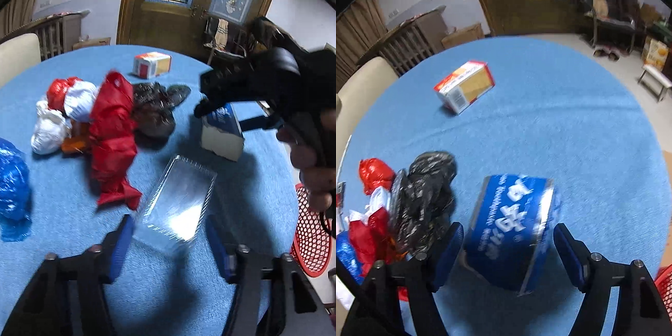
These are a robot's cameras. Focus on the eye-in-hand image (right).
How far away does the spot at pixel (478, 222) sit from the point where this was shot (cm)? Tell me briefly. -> Approximately 11.5 cm.
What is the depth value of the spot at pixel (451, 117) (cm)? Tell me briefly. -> Maybe 23.2 cm.
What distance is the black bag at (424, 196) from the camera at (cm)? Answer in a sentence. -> That's 12.4 cm.
